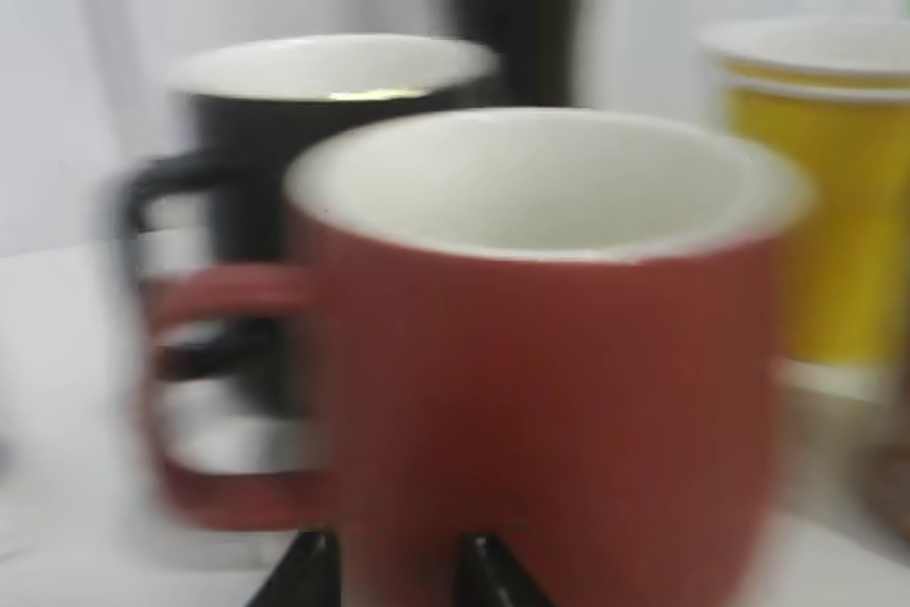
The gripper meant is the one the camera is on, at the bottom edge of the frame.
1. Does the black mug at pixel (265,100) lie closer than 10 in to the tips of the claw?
yes
